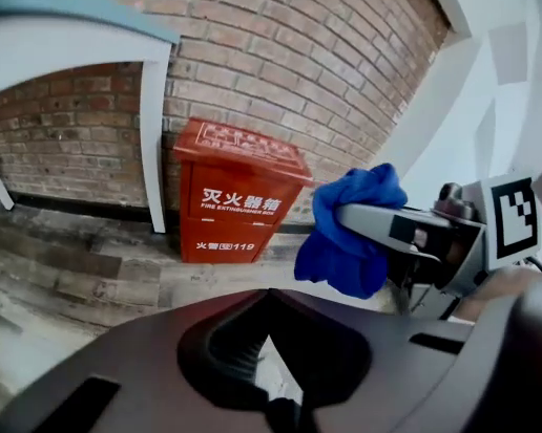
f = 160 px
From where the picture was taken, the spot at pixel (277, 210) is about 0.50 m away.
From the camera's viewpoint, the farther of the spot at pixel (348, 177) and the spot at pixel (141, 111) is the spot at pixel (141, 111).
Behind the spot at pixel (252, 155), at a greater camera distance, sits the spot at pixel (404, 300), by 0.59 m.
